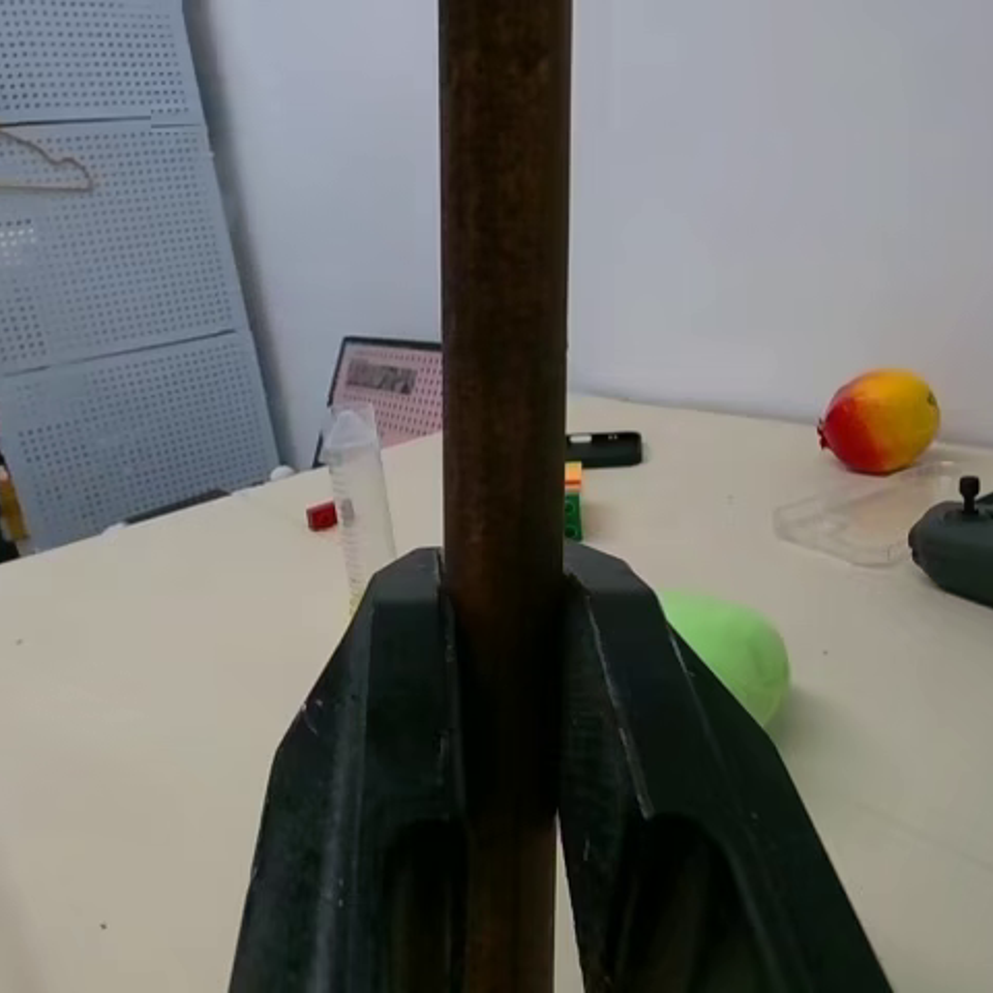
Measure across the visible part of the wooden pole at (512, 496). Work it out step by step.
Real span ≈ 1.1 cm
Edge pixels: (443, 496), (561, 496)
Apparent span = 561 - 443 = 118 px
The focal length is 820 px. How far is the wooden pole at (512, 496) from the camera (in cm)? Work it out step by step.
Depth = focal length · real span / apparent span = 820 · 1.1 / 118 = 7.6 cm
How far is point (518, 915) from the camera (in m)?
0.09
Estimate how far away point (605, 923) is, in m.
0.06
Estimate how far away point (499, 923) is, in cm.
8.6
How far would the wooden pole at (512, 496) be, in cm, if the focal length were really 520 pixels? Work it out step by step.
Depth = focal length · real span / apparent span = 520 · 1.1 / 118 = 4.8 cm
